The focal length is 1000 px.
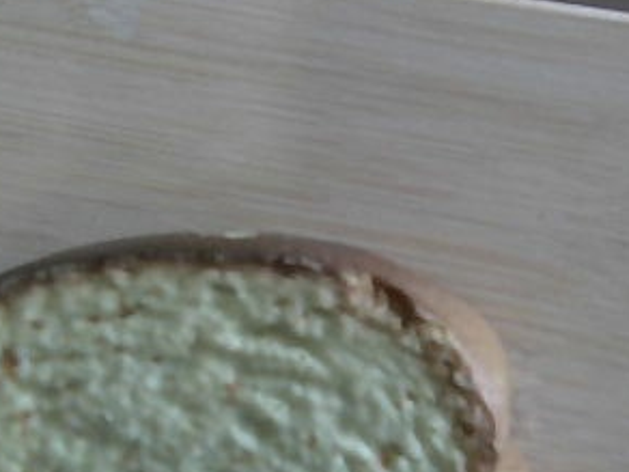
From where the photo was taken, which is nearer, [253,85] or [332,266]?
[332,266]

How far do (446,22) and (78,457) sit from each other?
0.089 m

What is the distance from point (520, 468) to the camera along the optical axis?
15.6 cm

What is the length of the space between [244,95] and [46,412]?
59 millimetres

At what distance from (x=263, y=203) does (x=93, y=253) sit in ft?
0.098

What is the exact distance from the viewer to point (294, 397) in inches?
5.74

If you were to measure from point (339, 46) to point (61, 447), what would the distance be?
76 mm

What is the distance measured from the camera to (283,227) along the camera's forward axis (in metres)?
0.167

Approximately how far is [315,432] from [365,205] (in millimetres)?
39

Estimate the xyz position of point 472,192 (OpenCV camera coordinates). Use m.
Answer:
(0.026, -0.007, 0.160)

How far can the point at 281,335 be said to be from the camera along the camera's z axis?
0.480 feet

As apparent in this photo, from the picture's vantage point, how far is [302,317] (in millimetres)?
145

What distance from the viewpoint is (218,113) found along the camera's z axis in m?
0.168

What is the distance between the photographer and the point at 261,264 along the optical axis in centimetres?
14.6

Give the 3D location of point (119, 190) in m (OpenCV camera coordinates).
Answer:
(-0.033, -0.008, 0.172)

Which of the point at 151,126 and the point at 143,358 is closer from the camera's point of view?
the point at 143,358

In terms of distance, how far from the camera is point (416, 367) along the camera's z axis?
14.3cm

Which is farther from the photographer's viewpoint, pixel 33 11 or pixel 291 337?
pixel 33 11

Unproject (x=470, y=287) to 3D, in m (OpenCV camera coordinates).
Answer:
(0.025, 0.008, 0.161)

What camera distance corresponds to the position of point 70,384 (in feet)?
0.500
